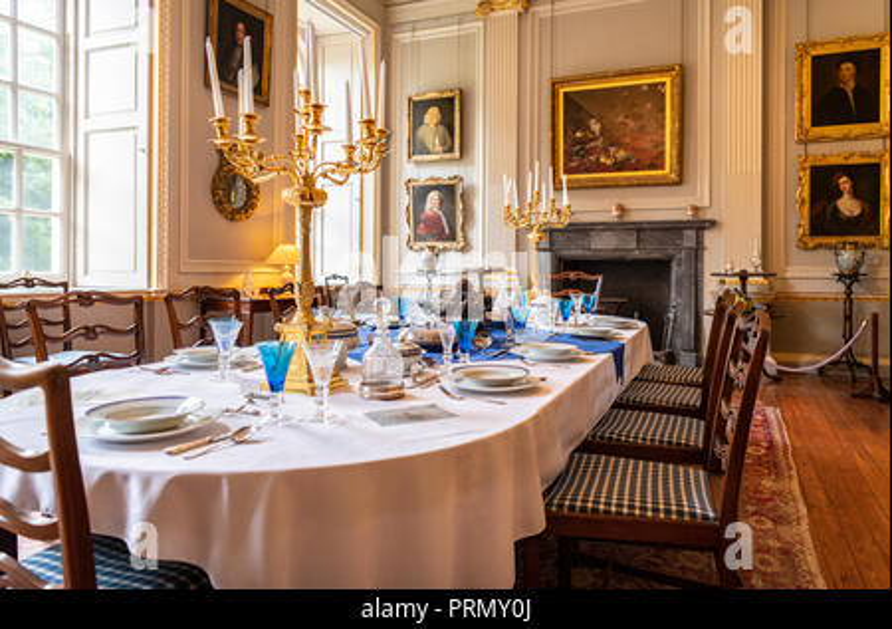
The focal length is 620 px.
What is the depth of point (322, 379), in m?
1.163
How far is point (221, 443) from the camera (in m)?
1.068
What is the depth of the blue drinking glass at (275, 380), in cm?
119.5
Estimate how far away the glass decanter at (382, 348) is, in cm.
153.4
